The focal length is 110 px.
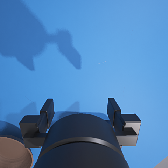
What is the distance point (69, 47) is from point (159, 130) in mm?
274

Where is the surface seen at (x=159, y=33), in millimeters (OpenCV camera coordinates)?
(128, -86, 187)

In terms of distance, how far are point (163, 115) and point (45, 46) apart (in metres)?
0.28

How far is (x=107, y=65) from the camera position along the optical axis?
201mm

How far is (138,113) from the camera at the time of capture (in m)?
0.24

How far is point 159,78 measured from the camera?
8.50 inches

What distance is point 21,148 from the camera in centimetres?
25.0

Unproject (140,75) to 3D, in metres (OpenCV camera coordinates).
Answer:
(0.107, -0.016, 0.212)

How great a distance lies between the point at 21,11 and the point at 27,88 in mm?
124

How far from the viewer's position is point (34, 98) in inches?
8.43

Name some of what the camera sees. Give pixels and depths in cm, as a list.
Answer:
- bowl [2, 153]: 25.2 cm

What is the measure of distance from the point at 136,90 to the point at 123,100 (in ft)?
0.10

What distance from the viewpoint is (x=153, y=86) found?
0.22m

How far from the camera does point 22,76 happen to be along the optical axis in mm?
198

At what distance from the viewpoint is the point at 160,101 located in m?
0.23
